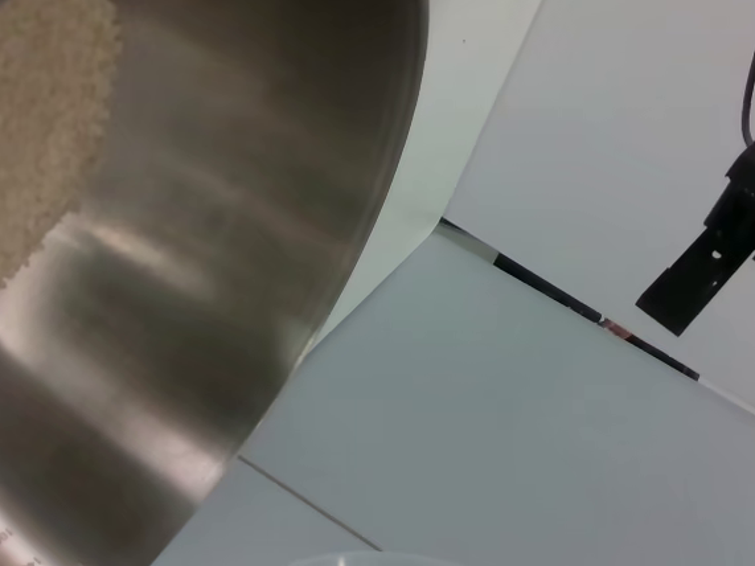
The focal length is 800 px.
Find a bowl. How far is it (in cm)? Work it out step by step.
Position in the image: (216, 241)
Edges: (68, 215), (329, 309)
Size in the image = sqrt((329 - 68)**2 + (309 - 215)**2) = 277 px
Physical size ~ 9.3 cm
Distance from the camera = focal length * physical size / size in the image = 800 * 9.3 / 277 = 26.9 cm
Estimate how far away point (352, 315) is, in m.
0.762
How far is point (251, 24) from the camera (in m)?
0.239
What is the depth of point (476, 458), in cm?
67.6
